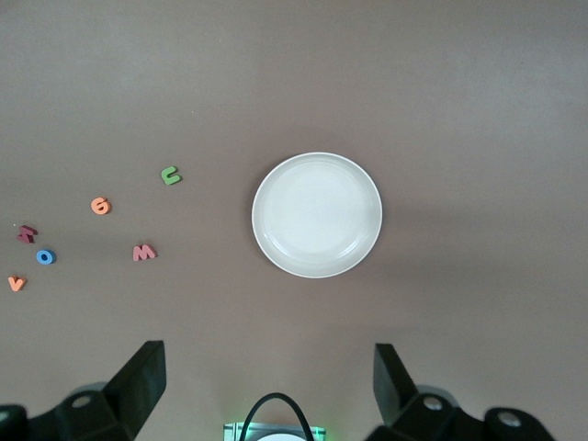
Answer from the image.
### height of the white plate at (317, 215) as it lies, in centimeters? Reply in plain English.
It's 1.8 cm tall.

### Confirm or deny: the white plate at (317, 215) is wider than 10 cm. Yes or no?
Yes

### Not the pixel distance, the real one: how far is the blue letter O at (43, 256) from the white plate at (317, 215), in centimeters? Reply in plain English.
Looks like 44.8 cm.

